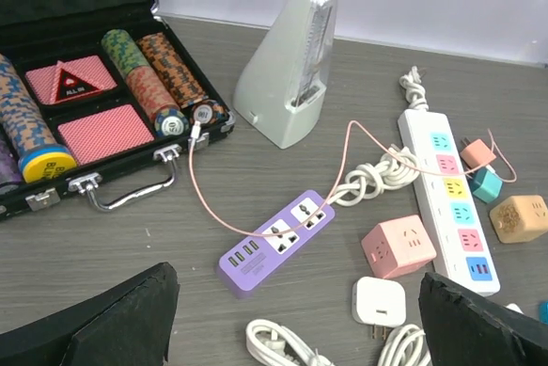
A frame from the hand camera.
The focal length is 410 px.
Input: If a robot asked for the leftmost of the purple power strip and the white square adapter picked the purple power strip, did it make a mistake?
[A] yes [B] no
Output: [B]
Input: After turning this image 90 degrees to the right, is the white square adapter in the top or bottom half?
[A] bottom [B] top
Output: [A]
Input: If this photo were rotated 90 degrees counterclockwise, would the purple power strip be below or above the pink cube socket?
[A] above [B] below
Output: [B]
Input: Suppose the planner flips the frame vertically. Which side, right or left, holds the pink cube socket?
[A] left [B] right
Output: [B]
